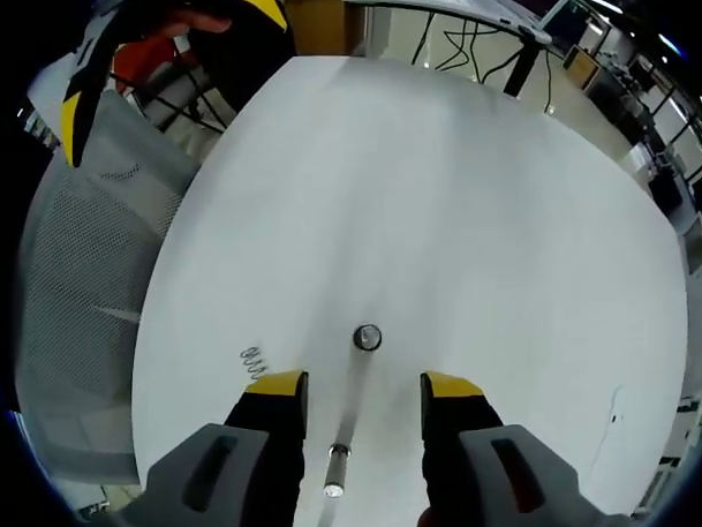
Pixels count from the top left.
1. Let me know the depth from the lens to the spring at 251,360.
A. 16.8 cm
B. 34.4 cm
A. 16.8 cm
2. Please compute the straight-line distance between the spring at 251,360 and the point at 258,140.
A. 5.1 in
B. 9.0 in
B. 9.0 in
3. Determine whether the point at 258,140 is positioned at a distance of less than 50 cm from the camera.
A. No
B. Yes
B. Yes
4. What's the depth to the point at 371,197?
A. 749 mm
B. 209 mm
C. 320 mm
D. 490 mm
B. 209 mm
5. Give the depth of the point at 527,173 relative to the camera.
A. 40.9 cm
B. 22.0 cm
B. 22.0 cm
